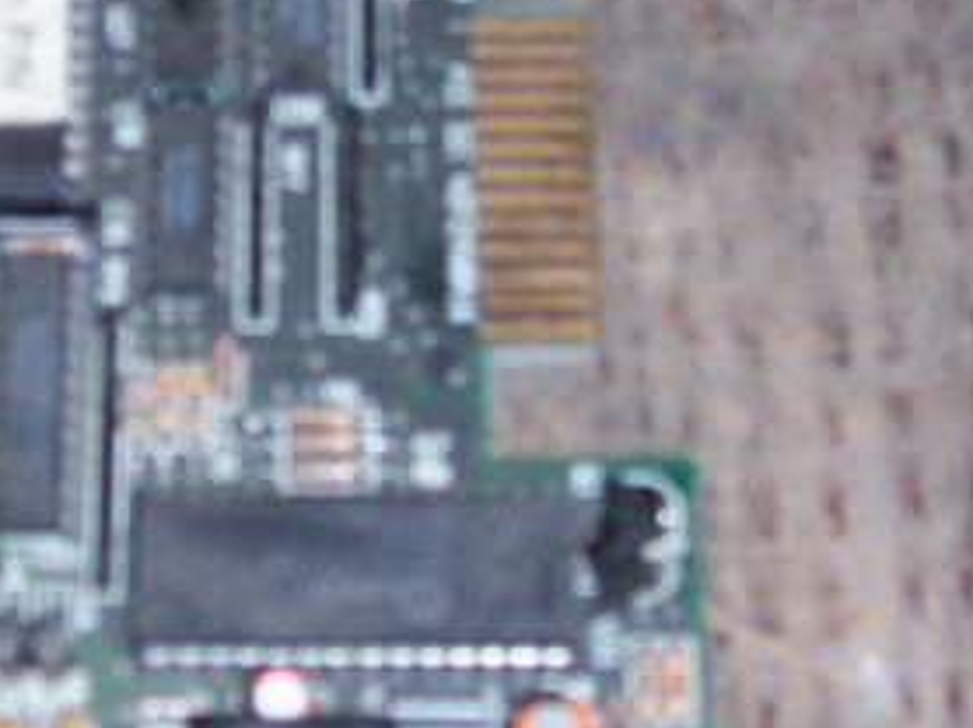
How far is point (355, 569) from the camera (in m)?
0.29
